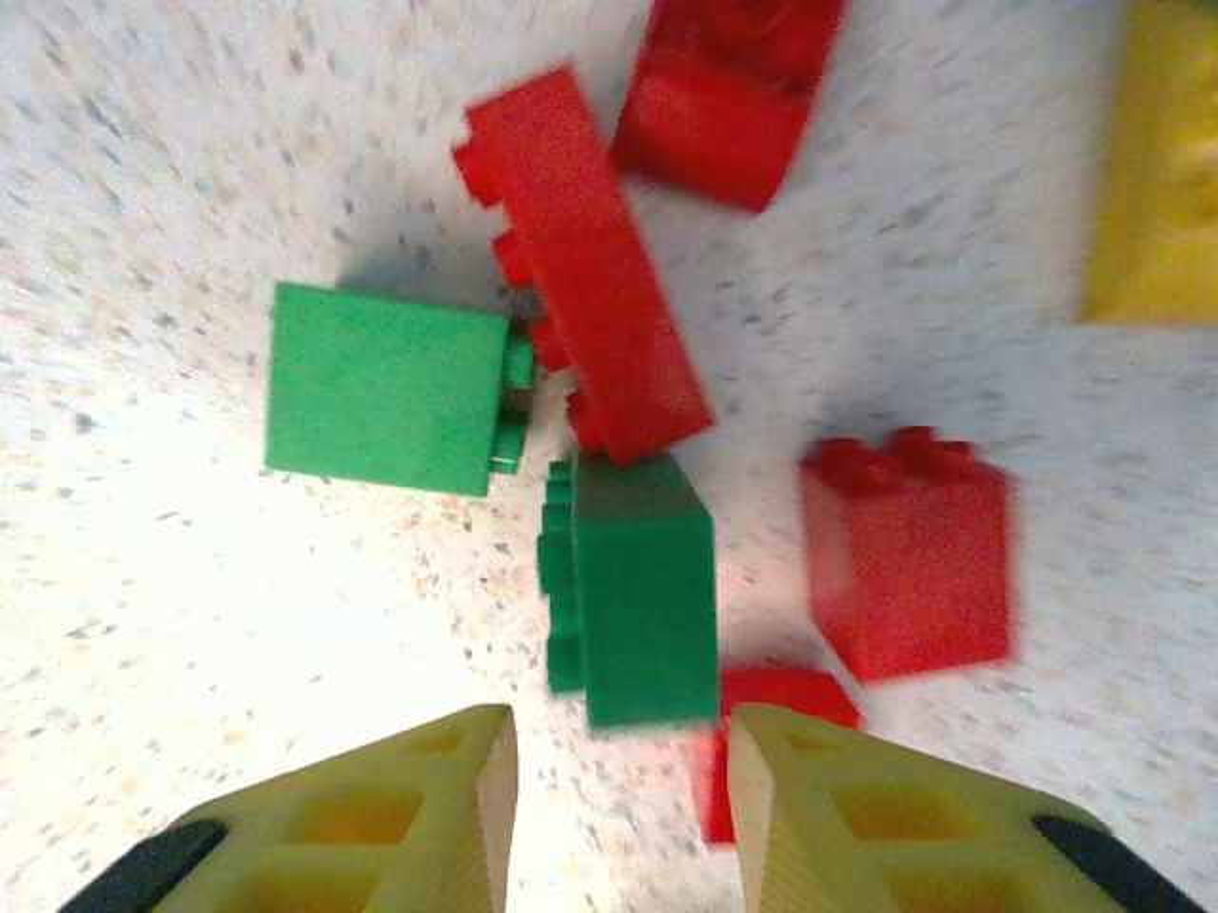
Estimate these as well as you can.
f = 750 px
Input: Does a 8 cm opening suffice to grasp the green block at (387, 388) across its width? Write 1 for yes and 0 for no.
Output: 1
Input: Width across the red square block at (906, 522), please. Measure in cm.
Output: Maybe 3.8 cm.
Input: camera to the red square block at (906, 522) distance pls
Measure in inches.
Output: Estimated at 5.3 in.
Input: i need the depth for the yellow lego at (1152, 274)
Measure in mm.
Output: 142 mm from the camera.
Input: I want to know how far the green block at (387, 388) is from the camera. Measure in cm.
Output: Maybe 12.5 cm.
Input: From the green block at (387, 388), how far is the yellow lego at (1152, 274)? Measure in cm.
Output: About 14.5 cm.
